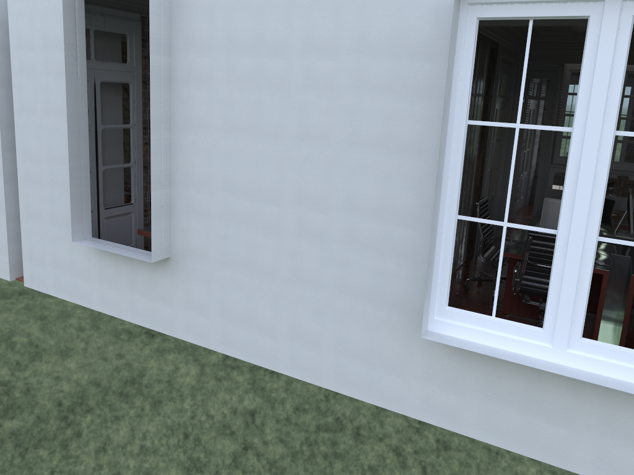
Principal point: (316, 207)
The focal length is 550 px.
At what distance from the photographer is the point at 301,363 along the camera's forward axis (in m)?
4.02

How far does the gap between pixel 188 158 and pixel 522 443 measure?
3.02m

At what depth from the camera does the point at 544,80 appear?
26.2ft

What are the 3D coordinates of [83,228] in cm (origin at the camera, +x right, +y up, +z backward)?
(-207, -19, -486)

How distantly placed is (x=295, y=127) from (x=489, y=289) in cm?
354

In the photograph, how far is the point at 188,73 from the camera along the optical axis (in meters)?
4.12

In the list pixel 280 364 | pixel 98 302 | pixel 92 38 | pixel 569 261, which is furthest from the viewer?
pixel 92 38

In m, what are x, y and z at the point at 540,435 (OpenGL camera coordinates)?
(1.33, -1.36, -3.25)

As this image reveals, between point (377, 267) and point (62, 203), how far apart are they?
3.16 metres

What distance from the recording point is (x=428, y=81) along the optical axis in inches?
128

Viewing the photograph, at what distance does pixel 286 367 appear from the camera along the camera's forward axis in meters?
4.09

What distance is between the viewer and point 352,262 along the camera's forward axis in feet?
12.1

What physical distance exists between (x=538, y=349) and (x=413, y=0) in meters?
2.12

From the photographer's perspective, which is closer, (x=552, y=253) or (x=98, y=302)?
(x=552, y=253)

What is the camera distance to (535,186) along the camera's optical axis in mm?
11788

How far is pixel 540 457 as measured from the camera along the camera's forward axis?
10.7 ft

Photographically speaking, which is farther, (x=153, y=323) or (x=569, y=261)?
(x=153, y=323)

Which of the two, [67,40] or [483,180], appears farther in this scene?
[483,180]

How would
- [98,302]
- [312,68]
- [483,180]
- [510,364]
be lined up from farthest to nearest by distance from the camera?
[483,180], [98,302], [312,68], [510,364]

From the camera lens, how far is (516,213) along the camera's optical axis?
10.1m

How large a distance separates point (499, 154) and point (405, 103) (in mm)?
5336

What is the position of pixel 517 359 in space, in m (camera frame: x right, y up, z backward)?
(1.11, -0.84, -3.04)

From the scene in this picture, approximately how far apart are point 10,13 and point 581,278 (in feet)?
17.0
